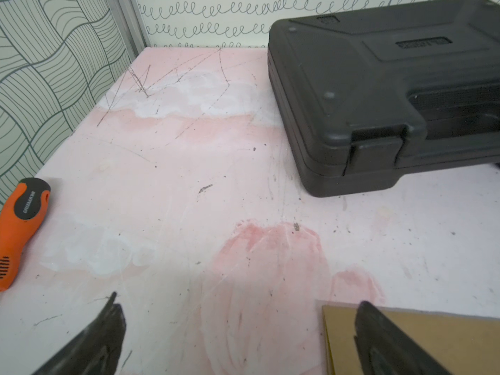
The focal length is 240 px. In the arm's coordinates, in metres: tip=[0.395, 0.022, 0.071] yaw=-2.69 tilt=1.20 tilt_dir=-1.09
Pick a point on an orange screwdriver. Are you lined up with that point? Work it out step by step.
Orange screwdriver: pixel (23, 212)
Where the gripper would land if lowered straight down: (247, 344)
Offset right in the picture ~ -0.172 m
Offset up in the picture ~ 0.082 m
Picture right, in the arm's axes = (cos(yaw), sin(yaw)) = (cos(-2.69), sin(-2.69)) = (-0.900, -0.436)
Picture up, in the arm's axes = (-sin(yaw), cos(yaw)) = (0.436, -0.900)
Move = offset right * picture right + offset up * picture up = -0.172 * (-0.900, -0.436) + 0.082 * (0.436, -0.900) = (0.191, 0.001) m
Goal = tip + move = (0.395, 0.022) + (0.191, 0.001) = (0.586, 0.023) m
Length of the move = sqrt(0.191**2 + 0.001**2) = 0.191 m
Lined up (within 0.02 m)? 0.191 >= 0.02, so no
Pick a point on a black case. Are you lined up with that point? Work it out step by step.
Black case: pixel (445, 83)
Where the gripper would land if lowered straight down: (247, 344)
Offset right in the picture ~ 0.150 m
Offset up in the picture ~ 0.136 m
Picture right, in the arm's axes = (cos(yaw), sin(yaw)) = (cos(-2.69), sin(-2.69)) = (-0.900, -0.436)
Picture up, in the arm's axes = (-sin(yaw), cos(yaw)) = (0.436, -0.900)
Move = offset right * picture right + offset up * picture up = 0.150 * (-0.900, -0.436) + 0.136 * (0.436, -0.900) = (-0.076, -0.188) m
Goal = tip + move = (0.395, 0.022) + (-0.076, -0.188) = (0.319, -0.166) m
Length of the move = sqrt((-0.076)**2 + (-0.188)**2) = 0.203 m
Lined up (within 0.02 m)? 0.203 >= 0.02, so no
